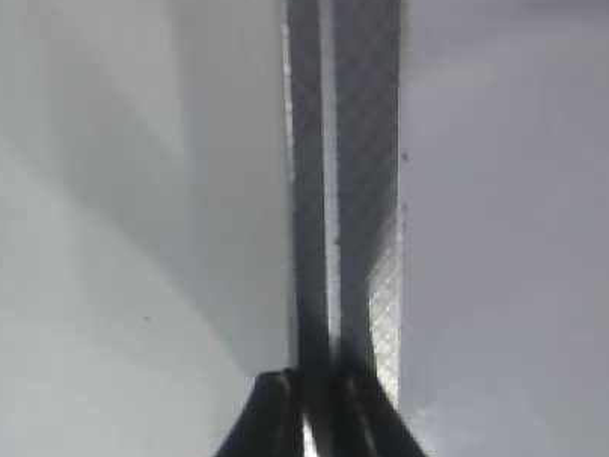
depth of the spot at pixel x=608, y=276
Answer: From the viewpoint of this photo, the spot at pixel x=608, y=276 is 5 in away.
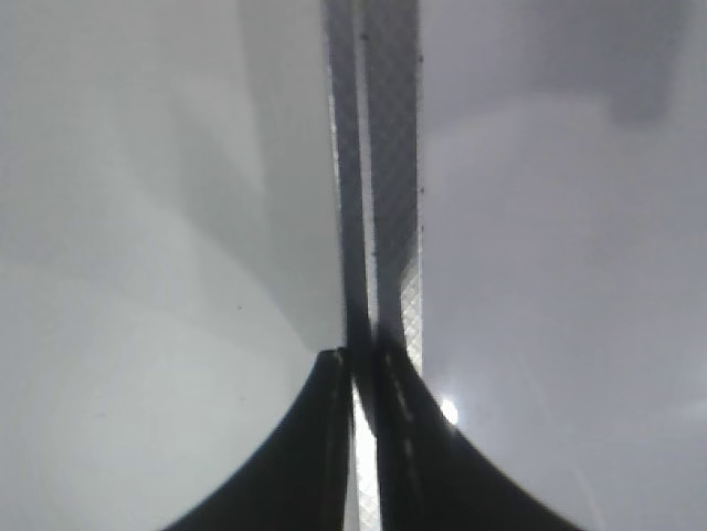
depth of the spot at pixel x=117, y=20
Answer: From the viewpoint of this photo, the spot at pixel x=117, y=20 is 4 in away.
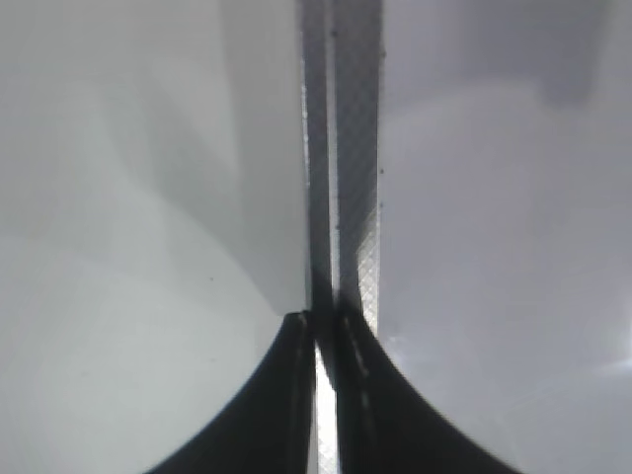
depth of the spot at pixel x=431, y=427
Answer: From the viewpoint of this photo, the spot at pixel x=431, y=427 is 3 in away.
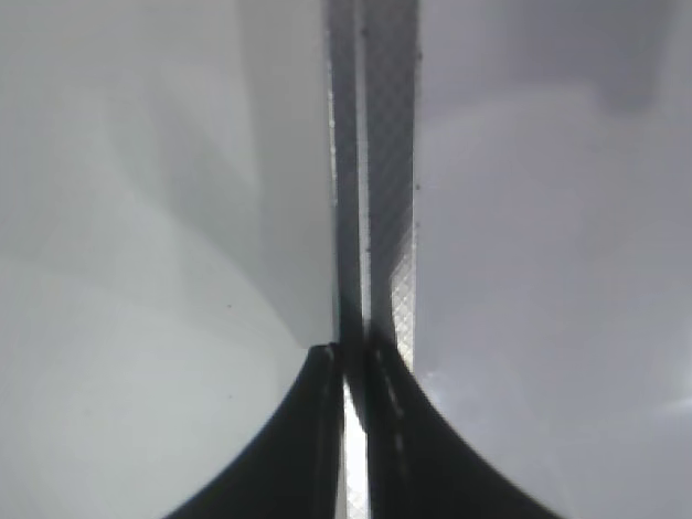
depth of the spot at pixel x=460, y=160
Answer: From the viewpoint of this photo, the spot at pixel x=460, y=160 is 5 in away.
